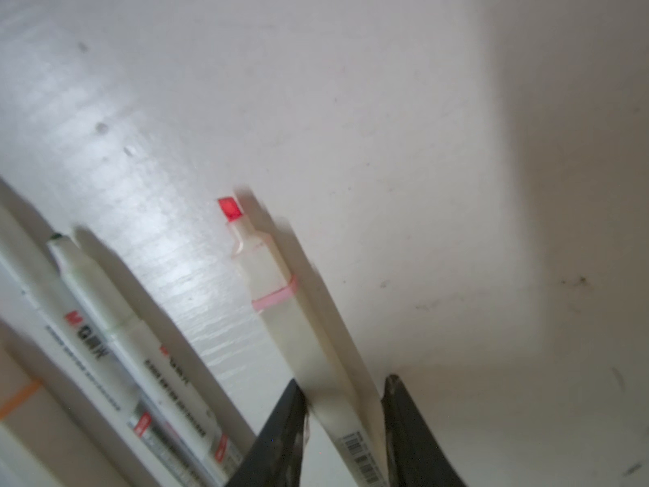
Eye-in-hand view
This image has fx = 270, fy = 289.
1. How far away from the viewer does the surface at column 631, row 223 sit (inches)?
3.1
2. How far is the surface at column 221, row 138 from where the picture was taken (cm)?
7.4
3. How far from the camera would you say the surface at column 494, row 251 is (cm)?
8.3
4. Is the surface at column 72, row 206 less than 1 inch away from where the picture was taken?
No
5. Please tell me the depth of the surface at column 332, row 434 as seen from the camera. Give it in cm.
9.7
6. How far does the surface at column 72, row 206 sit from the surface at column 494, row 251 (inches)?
4.9
